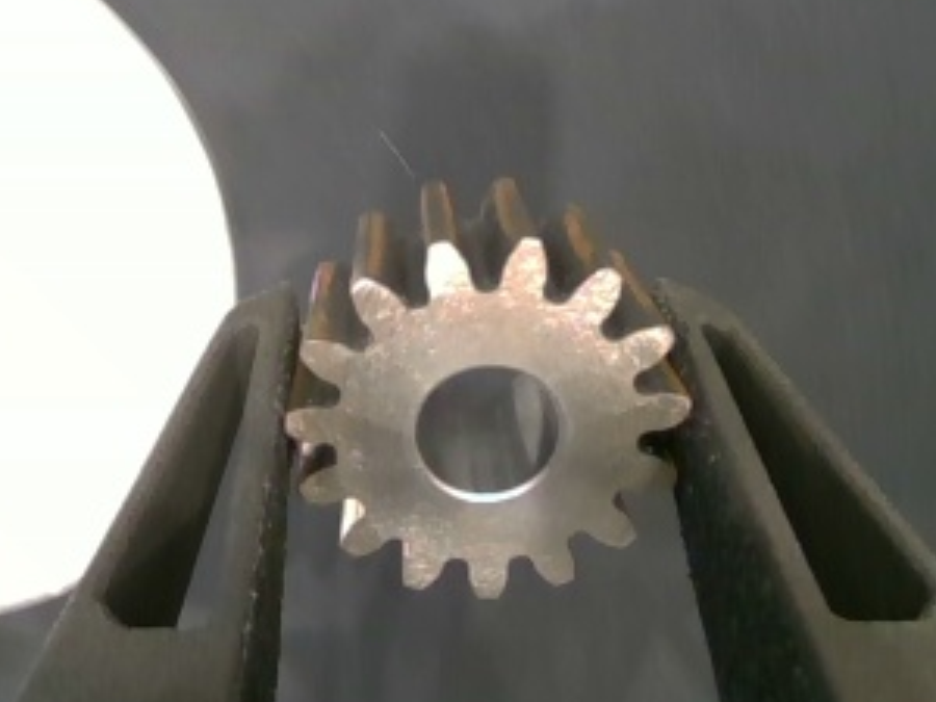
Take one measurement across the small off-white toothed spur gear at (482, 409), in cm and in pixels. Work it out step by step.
True size ≈ 4.2 cm
Edges: (323, 282), (632, 529)
Size in the image = √((632 - 323)² + (529 - 282)²) = 396 px
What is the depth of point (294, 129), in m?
0.181
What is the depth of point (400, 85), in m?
0.179
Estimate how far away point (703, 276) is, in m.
0.184
